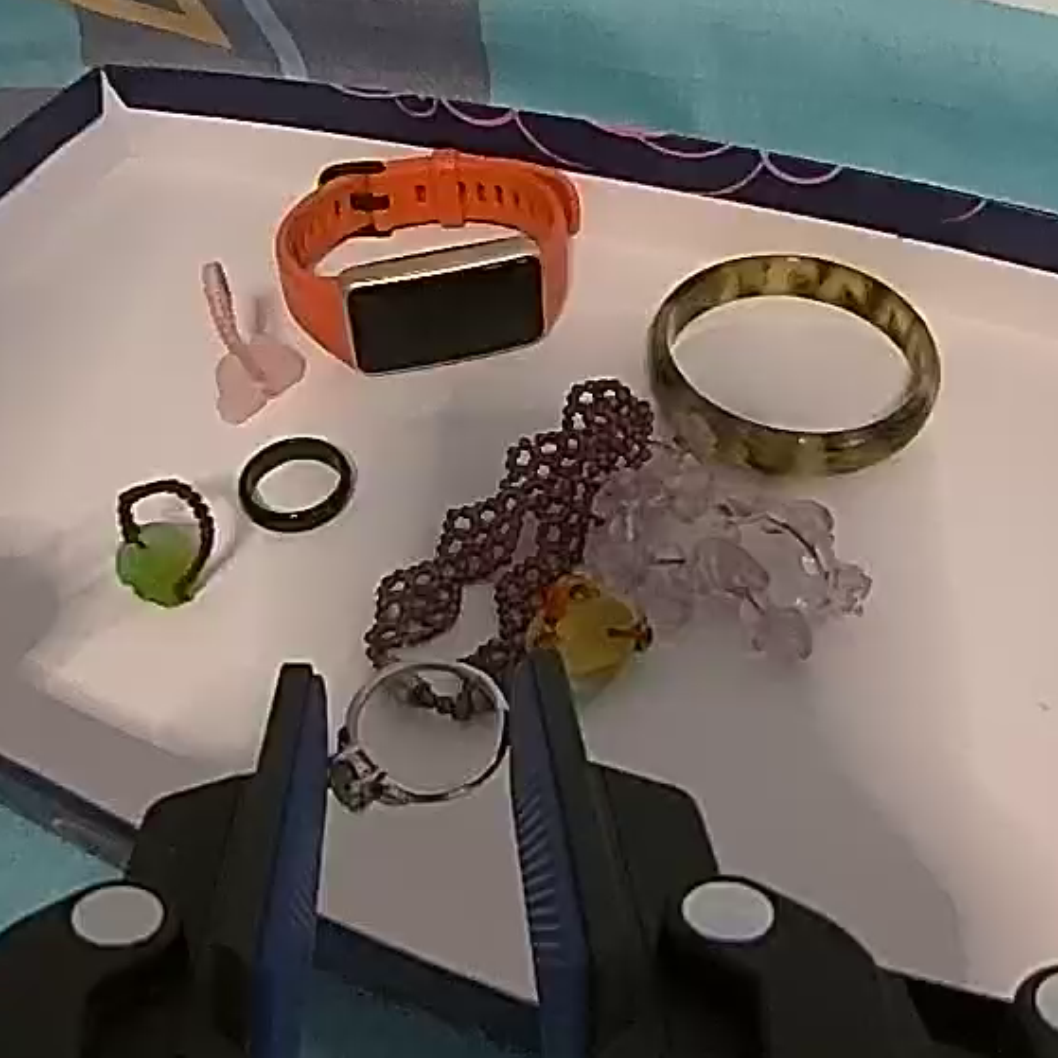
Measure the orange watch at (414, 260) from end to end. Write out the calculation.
True span ≈ 6.2 cm
Edge pixels: (279, 279), (569, 239)
Apparent span = √((569 − 279)² + (279 − 239)²) = 293 px
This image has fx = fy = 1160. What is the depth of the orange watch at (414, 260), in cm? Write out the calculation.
Depth = focal length × true span / apparent span = 1160 × 6.2 / 293 = 24.5 cm
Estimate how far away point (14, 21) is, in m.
0.41
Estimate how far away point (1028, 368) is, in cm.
22.5
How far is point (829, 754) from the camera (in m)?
0.17
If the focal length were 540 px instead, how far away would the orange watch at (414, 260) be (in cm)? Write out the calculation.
Depth = focal length × true span / apparent span = 540 × 6.2 / 293 = 11.4 cm
